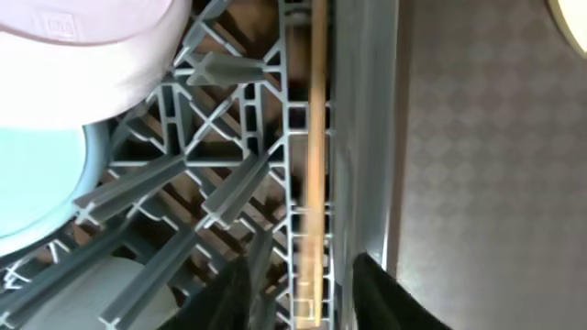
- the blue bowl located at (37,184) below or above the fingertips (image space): above
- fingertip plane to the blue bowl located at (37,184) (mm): 39
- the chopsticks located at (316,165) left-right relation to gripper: right
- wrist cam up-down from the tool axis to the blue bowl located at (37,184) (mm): up by 9
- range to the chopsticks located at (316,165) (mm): 177
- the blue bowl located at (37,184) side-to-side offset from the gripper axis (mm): left by 110
